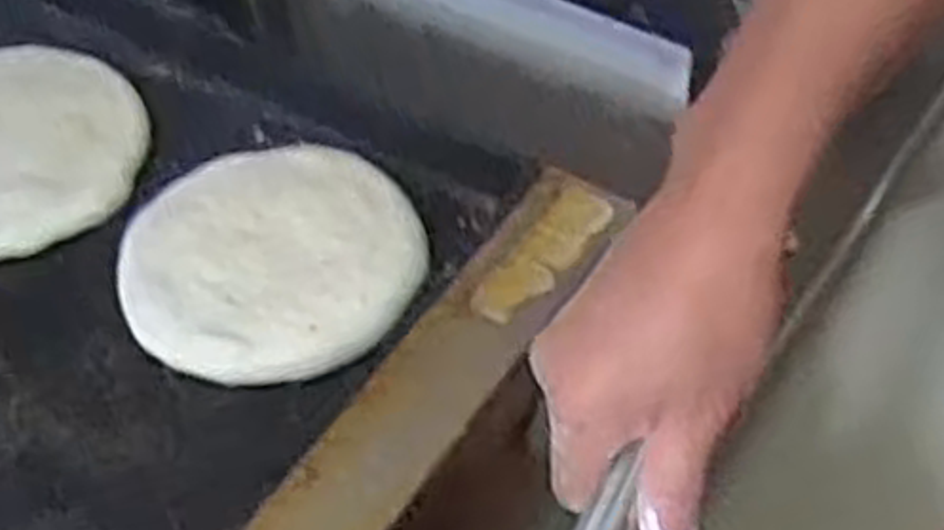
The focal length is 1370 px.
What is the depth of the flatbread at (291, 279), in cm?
58.3
